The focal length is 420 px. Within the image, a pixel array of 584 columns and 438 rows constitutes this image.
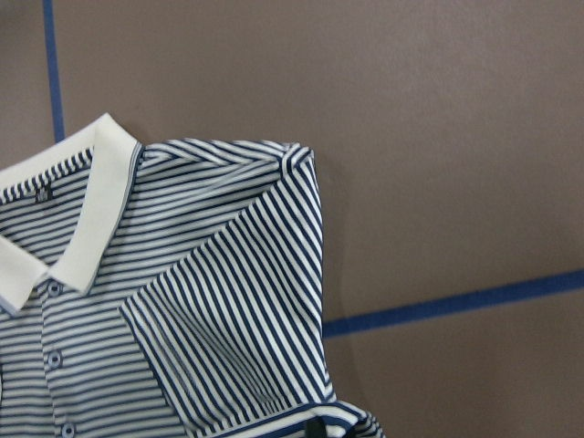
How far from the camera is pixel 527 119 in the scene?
24.6cm

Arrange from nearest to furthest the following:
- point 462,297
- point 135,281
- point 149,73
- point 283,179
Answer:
point 462,297 → point 283,179 → point 135,281 → point 149,73

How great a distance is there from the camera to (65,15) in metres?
0.35

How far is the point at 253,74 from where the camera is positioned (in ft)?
0.98

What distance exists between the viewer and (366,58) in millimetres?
279

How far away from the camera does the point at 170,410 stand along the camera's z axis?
0.27 m

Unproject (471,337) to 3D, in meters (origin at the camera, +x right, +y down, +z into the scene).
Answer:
(0.100, 0.067, 0.236)

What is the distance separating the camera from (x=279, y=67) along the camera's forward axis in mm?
295

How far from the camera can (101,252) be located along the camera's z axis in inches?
11.99

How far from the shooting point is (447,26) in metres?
0.27

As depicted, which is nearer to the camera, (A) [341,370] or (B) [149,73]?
(A) [341,370]

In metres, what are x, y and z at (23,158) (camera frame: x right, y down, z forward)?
(-0.220, -0.048, 0.344)

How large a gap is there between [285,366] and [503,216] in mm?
151

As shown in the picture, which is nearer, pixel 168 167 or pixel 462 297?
pixel 462 297

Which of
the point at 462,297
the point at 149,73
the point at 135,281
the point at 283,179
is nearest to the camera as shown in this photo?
the point at 462,297

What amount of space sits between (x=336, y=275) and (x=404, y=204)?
6.0cm

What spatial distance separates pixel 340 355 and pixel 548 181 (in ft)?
0.51

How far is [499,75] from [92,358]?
32.1 cm

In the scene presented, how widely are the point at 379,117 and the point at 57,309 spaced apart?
264 mm

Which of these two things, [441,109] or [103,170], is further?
[103,170]

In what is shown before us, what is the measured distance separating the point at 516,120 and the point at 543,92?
0.02 m

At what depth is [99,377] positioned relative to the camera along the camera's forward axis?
0.936ft

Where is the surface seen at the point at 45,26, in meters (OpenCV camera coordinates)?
(-0.212, -0.163, 0.359)
